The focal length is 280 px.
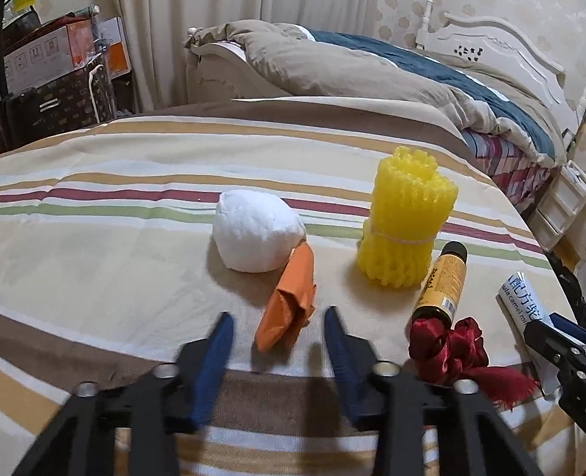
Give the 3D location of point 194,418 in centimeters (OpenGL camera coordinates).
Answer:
(-2.5, -4.7, -5.8)

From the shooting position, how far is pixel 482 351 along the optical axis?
0.114 m

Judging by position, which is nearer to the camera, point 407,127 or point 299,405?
point 299,405

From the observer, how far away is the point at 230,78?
2.746ft

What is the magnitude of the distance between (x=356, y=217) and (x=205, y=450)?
17.2cm

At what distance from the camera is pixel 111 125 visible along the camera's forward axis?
25.5cm

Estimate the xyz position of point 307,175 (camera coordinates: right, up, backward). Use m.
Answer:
(0.012, 0.052, -0.225)

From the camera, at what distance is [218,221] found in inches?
5.58

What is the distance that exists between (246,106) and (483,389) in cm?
31.8

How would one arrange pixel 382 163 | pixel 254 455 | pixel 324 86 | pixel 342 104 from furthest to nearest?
pixel 324 86 > pixel 342 104 > pixel 382 163 > pixel 254 455

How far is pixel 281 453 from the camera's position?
0.296 ft

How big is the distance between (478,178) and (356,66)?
0.293m

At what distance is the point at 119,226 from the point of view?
0.539 ft

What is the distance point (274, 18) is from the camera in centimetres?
147.0

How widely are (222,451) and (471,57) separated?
2573mm

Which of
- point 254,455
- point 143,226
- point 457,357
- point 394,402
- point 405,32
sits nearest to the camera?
point 394,402

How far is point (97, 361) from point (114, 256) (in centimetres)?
6.9

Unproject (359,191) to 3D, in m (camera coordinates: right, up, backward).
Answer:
(0.055, 0.038, -0.220)

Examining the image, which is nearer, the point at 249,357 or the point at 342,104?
the point at 249,357

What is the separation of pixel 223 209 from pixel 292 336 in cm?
7.3

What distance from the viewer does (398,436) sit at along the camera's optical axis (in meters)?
0.050

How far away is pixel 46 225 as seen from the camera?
0.507 feet

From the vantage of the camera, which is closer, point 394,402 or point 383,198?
point 394,402
